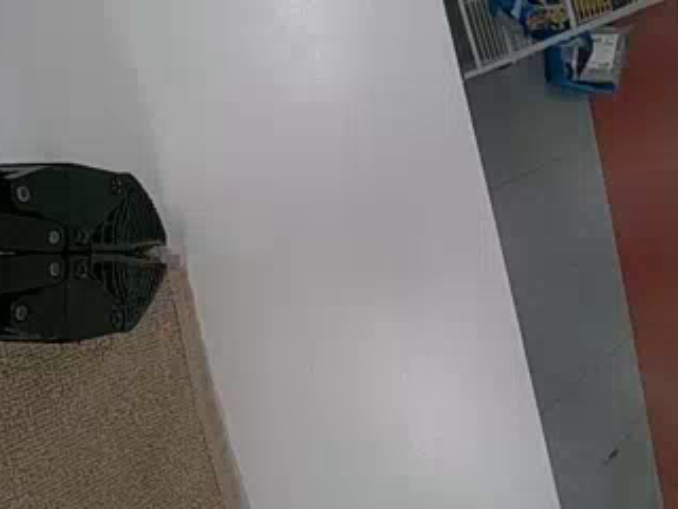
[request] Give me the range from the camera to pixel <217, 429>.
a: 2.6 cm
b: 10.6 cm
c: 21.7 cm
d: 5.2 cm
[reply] c
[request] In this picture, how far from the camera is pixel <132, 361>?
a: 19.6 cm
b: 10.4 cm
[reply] a
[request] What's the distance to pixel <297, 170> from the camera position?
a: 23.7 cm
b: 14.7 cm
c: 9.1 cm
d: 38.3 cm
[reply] a
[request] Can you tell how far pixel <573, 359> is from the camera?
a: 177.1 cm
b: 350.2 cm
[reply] a
